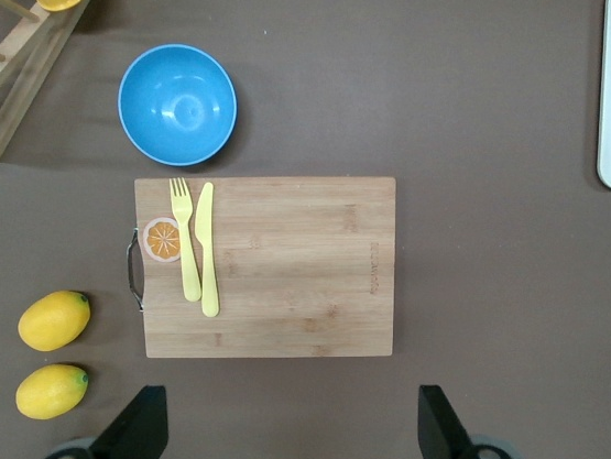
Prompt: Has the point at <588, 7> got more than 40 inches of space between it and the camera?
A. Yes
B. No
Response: B. No

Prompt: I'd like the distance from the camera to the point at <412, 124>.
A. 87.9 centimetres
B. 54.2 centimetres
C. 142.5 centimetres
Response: B. 54.2 centimetres

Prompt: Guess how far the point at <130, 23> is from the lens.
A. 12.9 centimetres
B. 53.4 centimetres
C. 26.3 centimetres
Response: B. 53.4 centimetres

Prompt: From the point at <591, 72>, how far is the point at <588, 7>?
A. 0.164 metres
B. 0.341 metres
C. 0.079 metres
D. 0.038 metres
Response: C. 0.079 metres

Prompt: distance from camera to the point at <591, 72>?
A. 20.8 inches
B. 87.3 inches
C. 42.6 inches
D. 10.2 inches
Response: A. 20.8 inches

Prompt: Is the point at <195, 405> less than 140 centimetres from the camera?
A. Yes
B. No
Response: A. Yes

